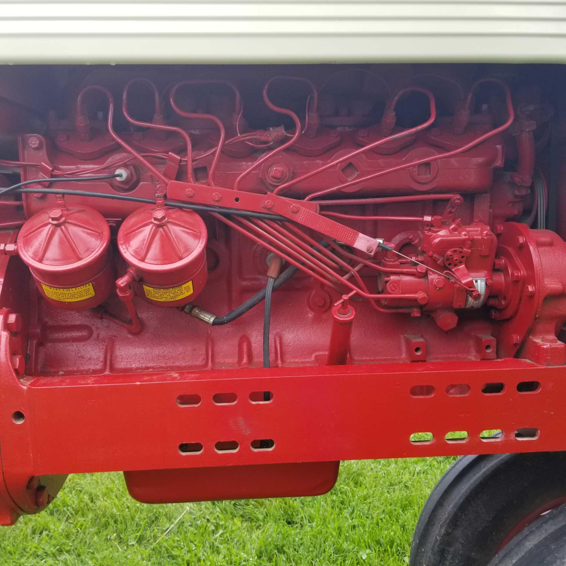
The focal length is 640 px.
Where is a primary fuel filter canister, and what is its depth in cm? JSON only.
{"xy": [68, 255], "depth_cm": 86.3}
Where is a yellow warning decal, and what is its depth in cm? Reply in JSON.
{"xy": [69, 292], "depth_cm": 88.5}
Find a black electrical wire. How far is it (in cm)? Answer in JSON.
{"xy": [147, 200], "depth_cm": 90.6}
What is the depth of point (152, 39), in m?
0.78
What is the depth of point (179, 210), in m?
0.90
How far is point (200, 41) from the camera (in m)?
0.78
